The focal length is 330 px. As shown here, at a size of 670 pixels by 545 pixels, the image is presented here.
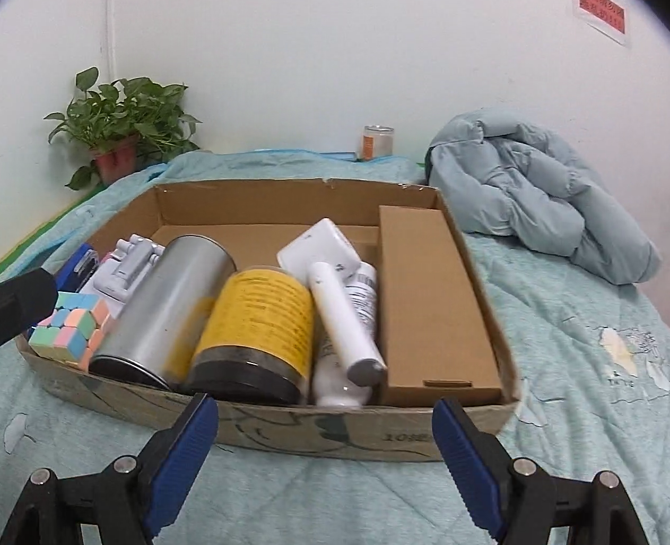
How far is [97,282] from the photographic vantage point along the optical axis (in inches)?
10.63

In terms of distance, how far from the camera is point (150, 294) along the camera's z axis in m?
0.23

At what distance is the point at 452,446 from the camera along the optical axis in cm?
8.4

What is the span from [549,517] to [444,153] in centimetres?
57.9

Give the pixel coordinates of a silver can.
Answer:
(166, 308)

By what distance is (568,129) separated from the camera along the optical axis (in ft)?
2.69

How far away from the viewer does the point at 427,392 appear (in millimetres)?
188

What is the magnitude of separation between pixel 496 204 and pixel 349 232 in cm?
24.0

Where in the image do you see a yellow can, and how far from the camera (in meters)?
(258,322), 0.205 meters

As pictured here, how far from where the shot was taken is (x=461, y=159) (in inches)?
20.13

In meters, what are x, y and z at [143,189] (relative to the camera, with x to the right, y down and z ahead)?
(-0.421, -0.194, 0.615)

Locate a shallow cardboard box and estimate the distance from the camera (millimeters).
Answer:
(374,435), 177 millimeters

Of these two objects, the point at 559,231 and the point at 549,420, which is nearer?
the point at 549,420

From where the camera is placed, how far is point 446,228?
35.5cm

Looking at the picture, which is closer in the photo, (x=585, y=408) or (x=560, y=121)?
(x=585, y=408)

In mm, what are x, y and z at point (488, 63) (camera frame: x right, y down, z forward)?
(463, -645, 754)

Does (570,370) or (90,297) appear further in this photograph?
(570,370)

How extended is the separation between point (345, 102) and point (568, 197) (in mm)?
672

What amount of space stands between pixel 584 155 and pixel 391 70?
74.6 centimetres

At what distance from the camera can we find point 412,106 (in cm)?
86.0

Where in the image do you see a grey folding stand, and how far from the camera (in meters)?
(130, 270), 0.291 meters

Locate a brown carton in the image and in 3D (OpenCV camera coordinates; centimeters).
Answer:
(427,312), at (7.2, 3.1, 24.5)

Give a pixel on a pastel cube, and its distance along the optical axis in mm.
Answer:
[67,334], 176 mm
